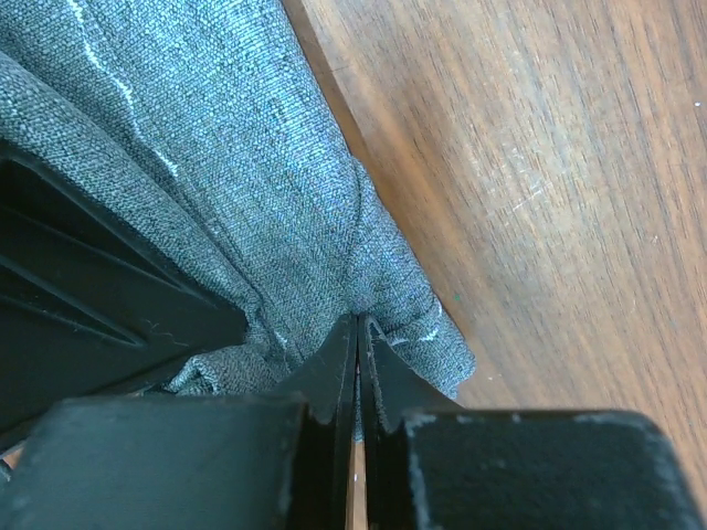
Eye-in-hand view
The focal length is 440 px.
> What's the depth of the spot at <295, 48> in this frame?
About 11.6 centimeters.
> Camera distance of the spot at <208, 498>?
About 3.0 centimeters.
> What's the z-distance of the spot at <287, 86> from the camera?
About 11.9 centimeters.
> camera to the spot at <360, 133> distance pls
About 13.3 centimeters.
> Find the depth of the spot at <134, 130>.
About 12.8 centimeters.
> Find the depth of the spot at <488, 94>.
About 12.4 centimeters.
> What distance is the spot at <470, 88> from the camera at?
About 12.4 centimeters.
